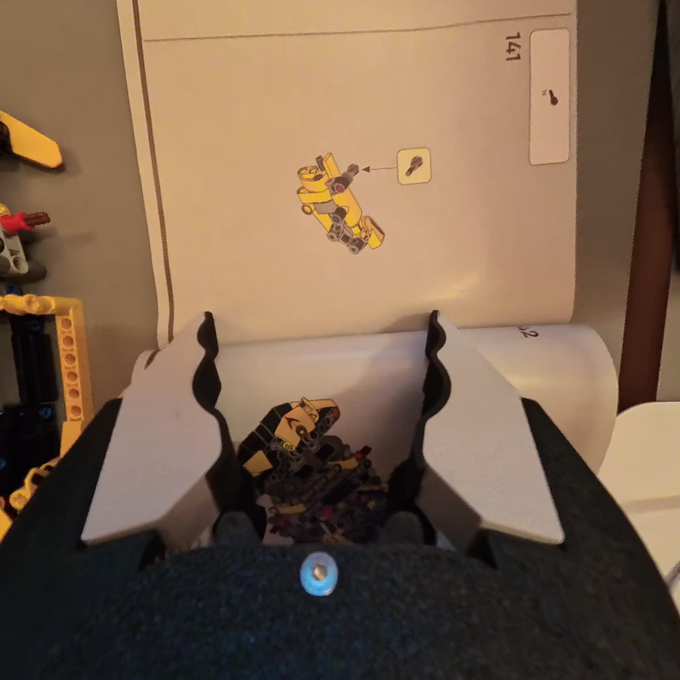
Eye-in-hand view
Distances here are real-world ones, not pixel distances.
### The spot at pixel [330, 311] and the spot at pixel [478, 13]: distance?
0.141 meters

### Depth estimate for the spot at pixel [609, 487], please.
0.173 meters

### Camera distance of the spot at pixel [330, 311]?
0.154 meters

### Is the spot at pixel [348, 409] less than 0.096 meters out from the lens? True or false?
false

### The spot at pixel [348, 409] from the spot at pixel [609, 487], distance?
0.149 meters

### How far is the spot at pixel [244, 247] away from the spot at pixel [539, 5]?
0.164 meters

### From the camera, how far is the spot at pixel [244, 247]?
0.149 meters

